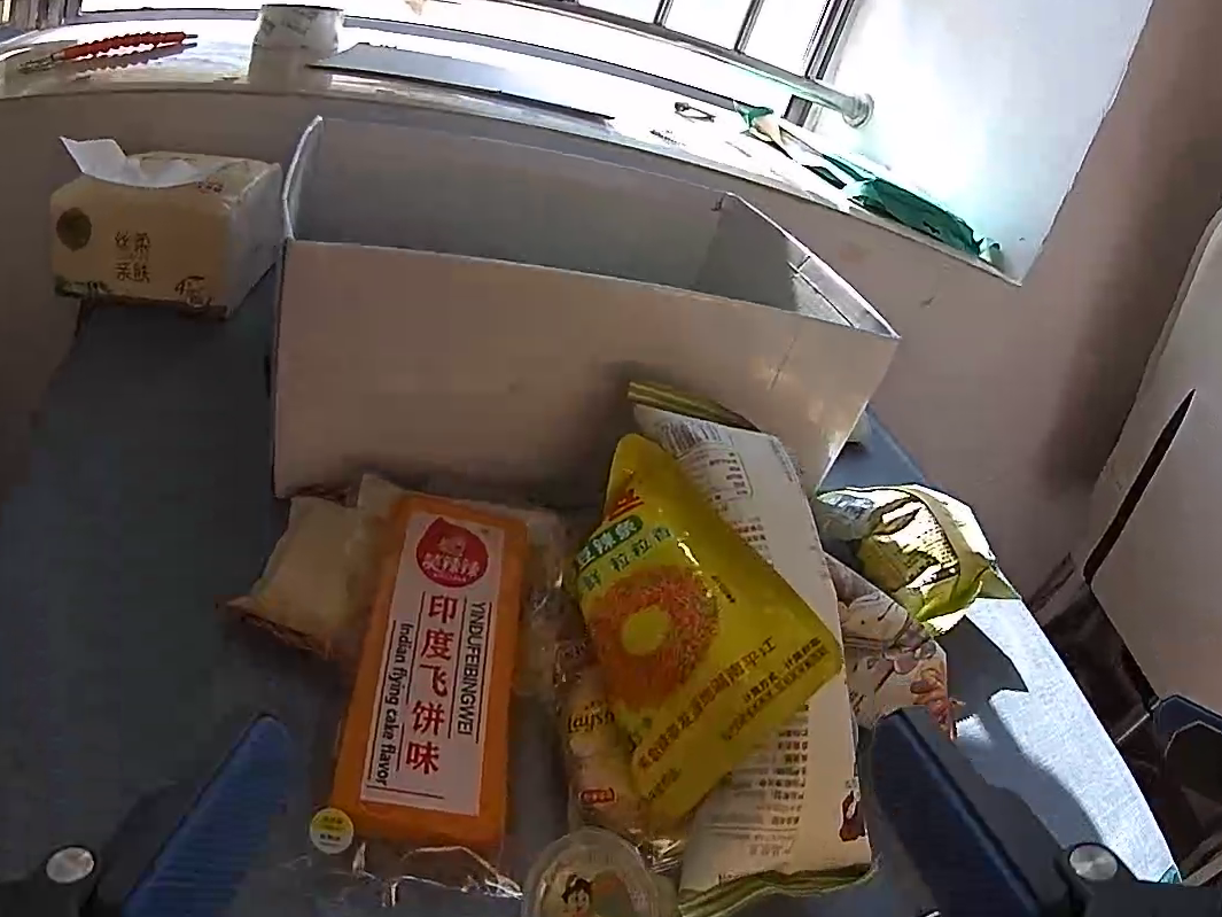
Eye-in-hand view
Query: in the frame, does the tissue box seen at <164, 234> sit left or right of the orange packet seen at <428, 667>? Return JSON.
Result: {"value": "left"}
Query: To drag the tissue box seen at <164, 234> across to the orange packet seen at <428, 667>, does it go up or down in the image? Return JSON.
Result: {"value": "down"}
Query: Would you say the orange packet seen at <428, 667> is farther from the viewer than the tissue box seen at <164, 234>, or closer to the viewer? Return JSON.
Result: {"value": "closer"}
Query: Is the width of the orange packet seen at <428, 667> greater than 8cm? Return JSON.
Result: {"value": false}
